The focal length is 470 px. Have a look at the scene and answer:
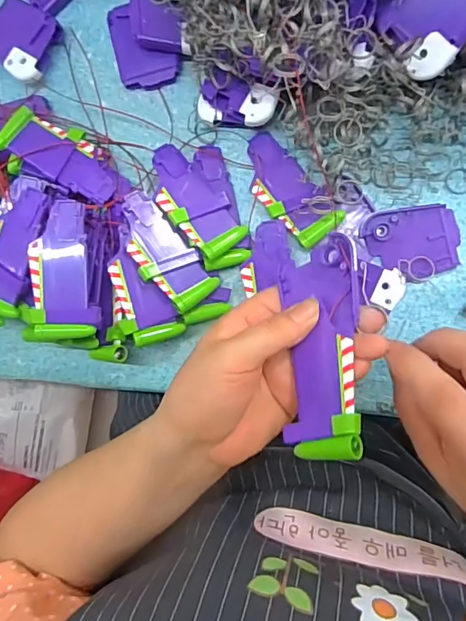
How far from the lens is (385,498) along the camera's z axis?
13.45 inches

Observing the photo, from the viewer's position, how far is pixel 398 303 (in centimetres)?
34.2

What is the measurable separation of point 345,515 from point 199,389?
6.58 inches

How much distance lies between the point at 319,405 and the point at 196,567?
0.122 m

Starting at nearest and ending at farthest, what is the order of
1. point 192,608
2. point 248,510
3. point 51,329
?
point 192,608 → point 51,329 → point 248,510

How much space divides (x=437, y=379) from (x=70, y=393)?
89.4cm

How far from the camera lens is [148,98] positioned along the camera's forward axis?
0.361m

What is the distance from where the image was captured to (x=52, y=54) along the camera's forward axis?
0.366 m

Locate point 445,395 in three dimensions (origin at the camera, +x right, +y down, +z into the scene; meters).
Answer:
(0.097, 0.039, 0.214)

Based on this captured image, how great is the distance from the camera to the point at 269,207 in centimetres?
34.1

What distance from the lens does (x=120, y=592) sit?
0.901 feet

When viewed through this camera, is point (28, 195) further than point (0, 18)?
No

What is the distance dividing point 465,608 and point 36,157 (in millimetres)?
400

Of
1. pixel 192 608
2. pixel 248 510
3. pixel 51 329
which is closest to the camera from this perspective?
pixel 192 608

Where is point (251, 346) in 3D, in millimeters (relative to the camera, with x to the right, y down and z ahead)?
(10, 19, 251)

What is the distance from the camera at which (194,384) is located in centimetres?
25.4

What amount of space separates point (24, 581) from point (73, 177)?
0.917 feet

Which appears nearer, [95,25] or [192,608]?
[192,608]

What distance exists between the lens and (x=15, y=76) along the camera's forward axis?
1.177ft

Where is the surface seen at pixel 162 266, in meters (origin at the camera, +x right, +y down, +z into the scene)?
(-0.050, -0.031, 0.333)

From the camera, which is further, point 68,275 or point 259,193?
point 259,193

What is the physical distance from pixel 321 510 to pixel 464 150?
10.83 inches

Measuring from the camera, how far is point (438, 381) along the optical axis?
21.6 cm
